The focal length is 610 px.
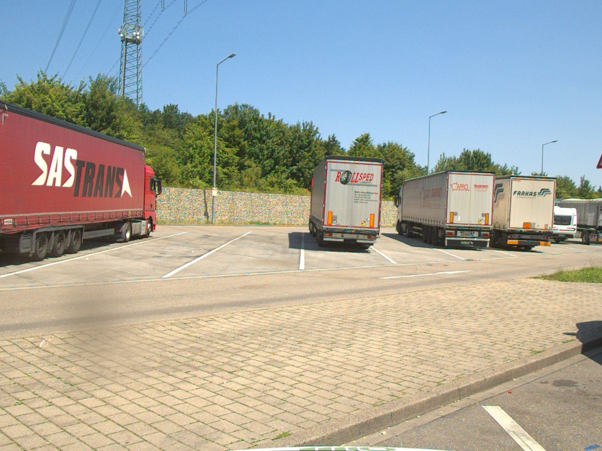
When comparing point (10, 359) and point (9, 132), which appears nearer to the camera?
point (10, 359)

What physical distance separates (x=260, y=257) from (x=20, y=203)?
8.64 m

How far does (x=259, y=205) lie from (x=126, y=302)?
41.8 metres

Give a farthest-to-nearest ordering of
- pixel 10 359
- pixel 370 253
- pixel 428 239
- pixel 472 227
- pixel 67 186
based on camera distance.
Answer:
pixel 428 239
pixel 472 227
pixel 370 253
pixel 67 186
pixel 10 359

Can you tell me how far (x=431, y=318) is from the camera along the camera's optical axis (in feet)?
29.1

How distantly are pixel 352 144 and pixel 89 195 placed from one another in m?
52.5

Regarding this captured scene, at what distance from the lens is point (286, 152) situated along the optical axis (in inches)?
2304

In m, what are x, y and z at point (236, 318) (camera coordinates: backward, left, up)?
(-8.34, 0.89, -1.21)

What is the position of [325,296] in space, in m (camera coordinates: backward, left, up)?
(-11.86, -0.47, -1.32)

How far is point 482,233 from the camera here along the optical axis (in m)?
32.1

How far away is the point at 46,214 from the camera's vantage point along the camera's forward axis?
58.3ft

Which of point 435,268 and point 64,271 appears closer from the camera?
point 64,271

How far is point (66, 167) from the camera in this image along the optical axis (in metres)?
19.1

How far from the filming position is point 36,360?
5833 millimetres

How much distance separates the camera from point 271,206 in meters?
53.2

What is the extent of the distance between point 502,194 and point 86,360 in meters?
31.3

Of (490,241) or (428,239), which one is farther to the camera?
(428,239)

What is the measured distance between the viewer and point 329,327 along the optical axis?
7958 mm

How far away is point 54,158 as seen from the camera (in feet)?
59.5

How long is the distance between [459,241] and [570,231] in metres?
16.5

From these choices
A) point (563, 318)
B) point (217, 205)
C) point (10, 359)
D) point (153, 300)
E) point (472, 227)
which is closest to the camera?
point (10, 359)

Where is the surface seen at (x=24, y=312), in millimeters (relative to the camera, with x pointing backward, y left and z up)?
(-9504, 4279, -1287)

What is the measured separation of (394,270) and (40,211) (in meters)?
10.5
